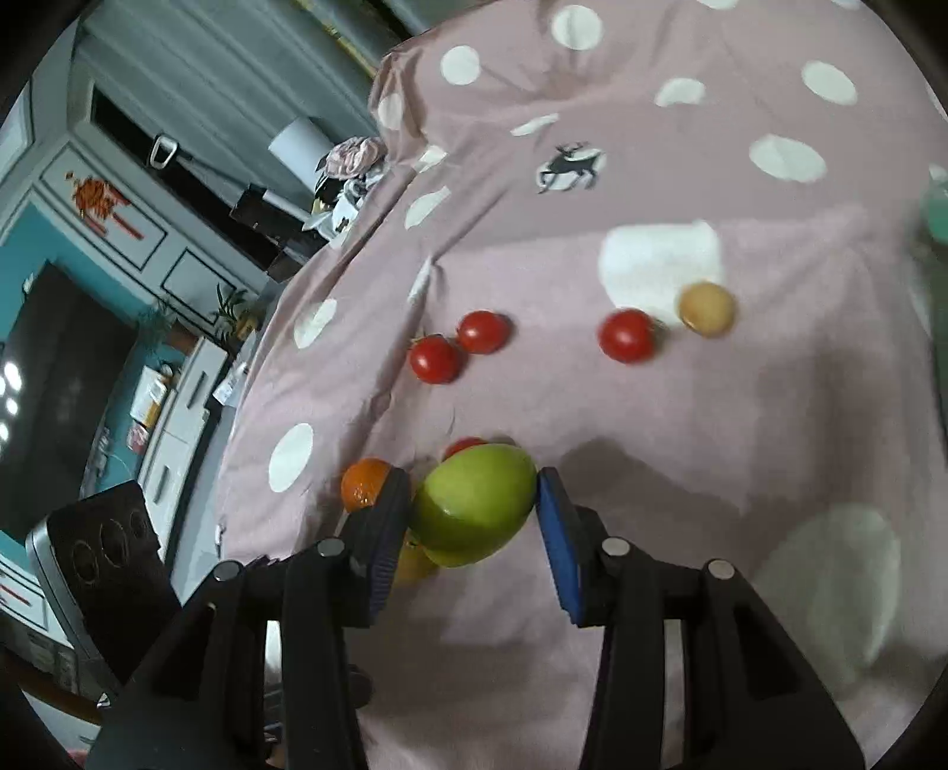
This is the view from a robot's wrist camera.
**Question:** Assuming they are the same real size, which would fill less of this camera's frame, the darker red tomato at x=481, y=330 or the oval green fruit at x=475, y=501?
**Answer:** the darker red tomato

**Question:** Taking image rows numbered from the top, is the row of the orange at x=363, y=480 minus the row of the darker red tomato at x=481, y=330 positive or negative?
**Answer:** positive

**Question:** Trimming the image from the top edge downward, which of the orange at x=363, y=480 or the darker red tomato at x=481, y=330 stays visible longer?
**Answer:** the orange

